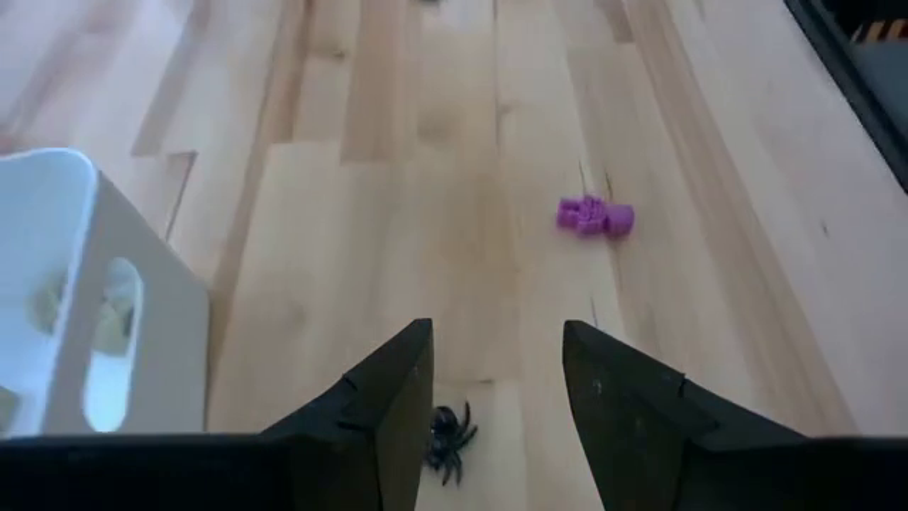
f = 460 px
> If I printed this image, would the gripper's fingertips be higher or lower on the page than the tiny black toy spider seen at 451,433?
Higher.
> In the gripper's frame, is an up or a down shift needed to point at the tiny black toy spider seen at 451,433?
Down.
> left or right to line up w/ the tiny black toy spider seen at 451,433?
Left.
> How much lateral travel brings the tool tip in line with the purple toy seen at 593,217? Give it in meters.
Right: 0.051 m.
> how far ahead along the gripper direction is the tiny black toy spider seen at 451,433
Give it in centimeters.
About 4.7 cm.
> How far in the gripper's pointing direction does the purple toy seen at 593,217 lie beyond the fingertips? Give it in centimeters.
About 10.7 cm.
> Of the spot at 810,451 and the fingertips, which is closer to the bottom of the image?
The spot at 810,451.
